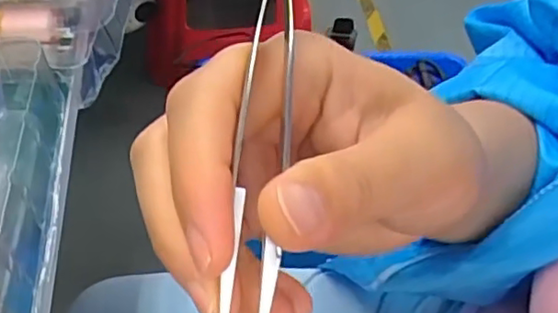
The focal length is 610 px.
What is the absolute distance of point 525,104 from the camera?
28.2 cm

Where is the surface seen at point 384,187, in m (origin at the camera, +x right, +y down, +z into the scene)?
(0.024, 0.007, 0.156)

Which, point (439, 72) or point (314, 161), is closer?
point (314, 161)

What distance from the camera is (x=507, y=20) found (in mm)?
345

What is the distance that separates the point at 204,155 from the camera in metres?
0.143

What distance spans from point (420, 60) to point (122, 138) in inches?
29.09

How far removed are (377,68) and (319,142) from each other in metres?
0.027

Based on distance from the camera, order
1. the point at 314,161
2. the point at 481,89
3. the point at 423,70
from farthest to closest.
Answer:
the point at 423,70
the point at 481,89
the point at 314,161

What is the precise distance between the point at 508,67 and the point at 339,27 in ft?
1.507

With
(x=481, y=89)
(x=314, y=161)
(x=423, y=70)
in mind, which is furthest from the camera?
(x=423, y=70)

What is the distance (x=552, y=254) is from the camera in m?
0.240

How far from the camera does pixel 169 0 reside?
1.541 meters

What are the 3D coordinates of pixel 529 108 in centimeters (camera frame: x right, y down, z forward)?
(10.1, -2.0, 28.1)

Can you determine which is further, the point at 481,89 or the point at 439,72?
the point at 439,72

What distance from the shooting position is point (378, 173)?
0.511 ft

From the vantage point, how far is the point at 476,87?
11.56 inches

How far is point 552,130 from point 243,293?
176 millimetres

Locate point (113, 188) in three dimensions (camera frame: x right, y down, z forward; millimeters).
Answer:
(-364, 72, 1303)

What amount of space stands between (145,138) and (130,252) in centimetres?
125.5

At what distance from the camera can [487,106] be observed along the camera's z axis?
285 millimetres

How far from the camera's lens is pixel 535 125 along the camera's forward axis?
28.2cm

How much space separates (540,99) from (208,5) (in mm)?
1248

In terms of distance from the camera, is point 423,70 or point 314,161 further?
point 423,70
